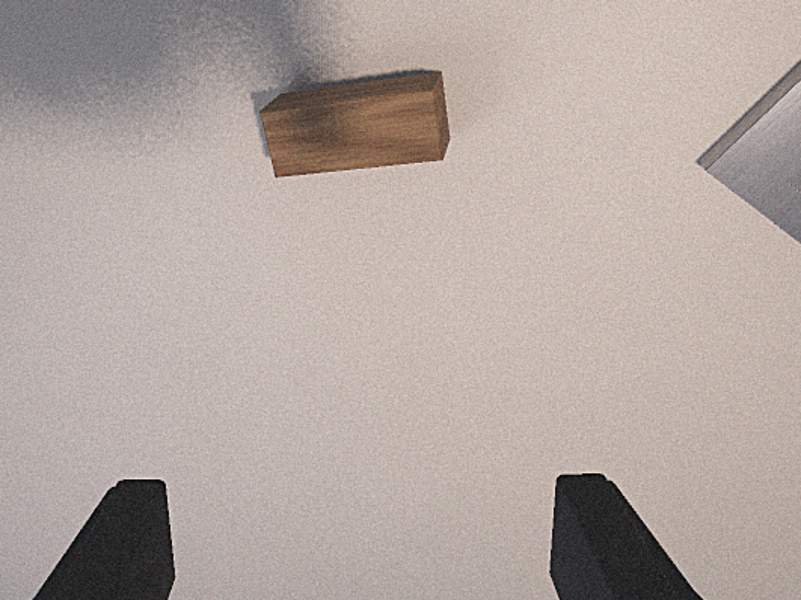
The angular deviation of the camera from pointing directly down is 31 degrees.
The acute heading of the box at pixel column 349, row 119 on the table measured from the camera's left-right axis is 9 degrees.
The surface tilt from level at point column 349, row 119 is 0 degrees.
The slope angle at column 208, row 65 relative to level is 0 degrees.
